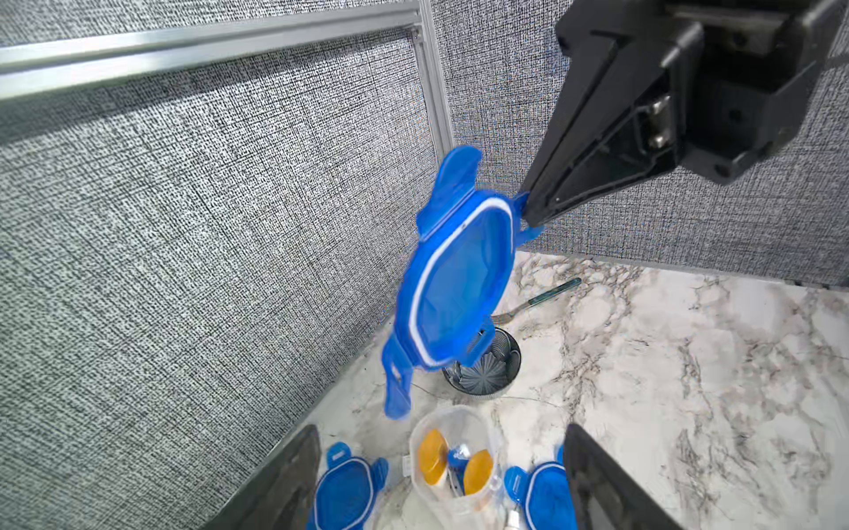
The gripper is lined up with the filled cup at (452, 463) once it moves 2 cm to the right and 16 cm down.
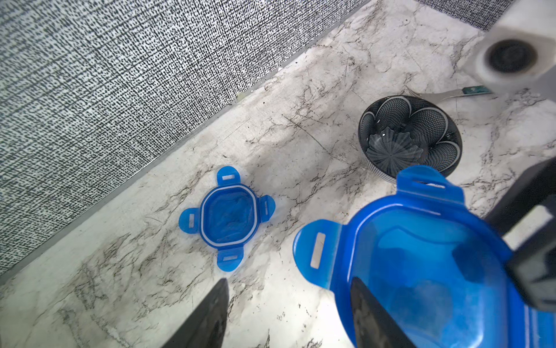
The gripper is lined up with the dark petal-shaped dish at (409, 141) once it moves 16 cm to the right and 1 cm up.
